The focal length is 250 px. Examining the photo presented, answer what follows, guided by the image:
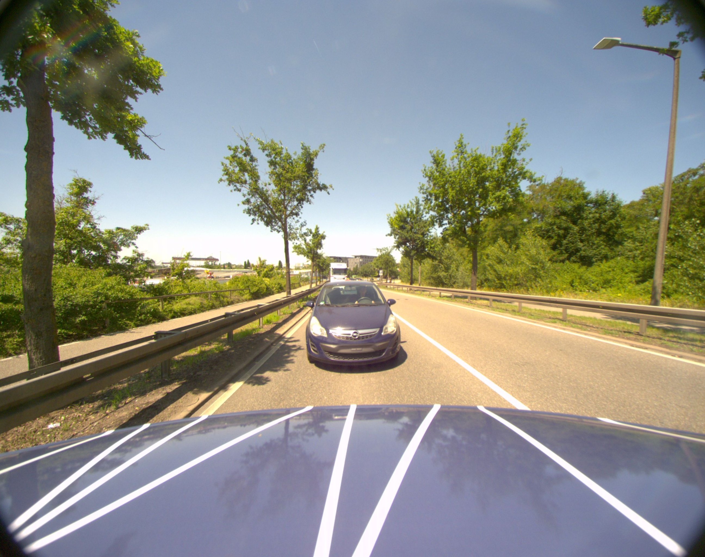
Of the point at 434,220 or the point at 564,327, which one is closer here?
the point at 564,327

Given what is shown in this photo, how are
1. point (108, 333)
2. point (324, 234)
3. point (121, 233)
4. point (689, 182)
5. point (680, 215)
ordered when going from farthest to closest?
point (324, 234) > point (680, 215) > point (689, 182) > point (121, 233) > point (108, 333)

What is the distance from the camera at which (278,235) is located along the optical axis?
14.4m

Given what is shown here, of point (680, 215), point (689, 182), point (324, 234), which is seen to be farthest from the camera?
point (324, 234)

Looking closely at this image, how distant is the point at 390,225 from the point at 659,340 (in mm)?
22626

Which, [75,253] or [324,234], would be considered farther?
[324,234]

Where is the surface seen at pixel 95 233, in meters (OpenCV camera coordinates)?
(-9.27, -1.71, 8.90)

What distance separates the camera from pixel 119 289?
7899 mm

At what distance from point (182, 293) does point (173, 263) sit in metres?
9.30

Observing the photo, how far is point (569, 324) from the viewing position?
7.58 m

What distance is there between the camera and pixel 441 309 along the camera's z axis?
12.1 metres

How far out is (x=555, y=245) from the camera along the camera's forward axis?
2595 cm

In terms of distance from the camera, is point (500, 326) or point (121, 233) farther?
point (121, 233)

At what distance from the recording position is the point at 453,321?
900cm

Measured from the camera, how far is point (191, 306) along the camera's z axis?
10.3m

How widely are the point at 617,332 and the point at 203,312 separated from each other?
1384 cm

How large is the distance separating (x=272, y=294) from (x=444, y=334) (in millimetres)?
17216

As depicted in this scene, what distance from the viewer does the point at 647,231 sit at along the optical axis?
2955 centimetres

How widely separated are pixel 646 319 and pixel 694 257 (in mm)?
9176

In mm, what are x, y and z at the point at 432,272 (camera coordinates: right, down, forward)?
(10633, -1246, 33643)

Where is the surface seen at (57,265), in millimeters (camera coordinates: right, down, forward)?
(-9579, -511, 8011)

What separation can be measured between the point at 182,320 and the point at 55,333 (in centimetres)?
383

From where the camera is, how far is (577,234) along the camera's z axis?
23577 millimetres
